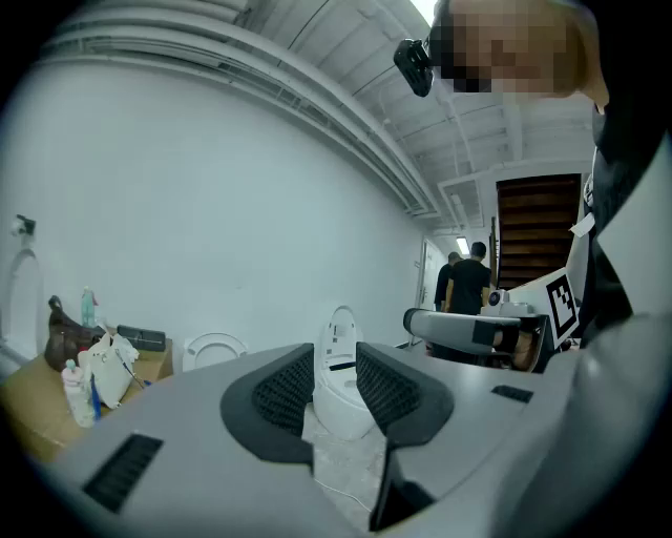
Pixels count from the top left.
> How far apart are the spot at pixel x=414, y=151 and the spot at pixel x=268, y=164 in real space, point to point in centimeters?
around 180.5 cm
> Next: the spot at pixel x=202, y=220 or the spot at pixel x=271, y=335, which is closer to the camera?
the spot at pixel x=202, y=220
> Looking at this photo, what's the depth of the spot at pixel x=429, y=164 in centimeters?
around 174.5 cm
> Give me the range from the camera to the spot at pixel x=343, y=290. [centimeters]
around 156.4 cm
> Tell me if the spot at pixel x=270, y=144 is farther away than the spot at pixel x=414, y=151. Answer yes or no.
no
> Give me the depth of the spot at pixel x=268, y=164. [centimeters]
around 107.6 cm
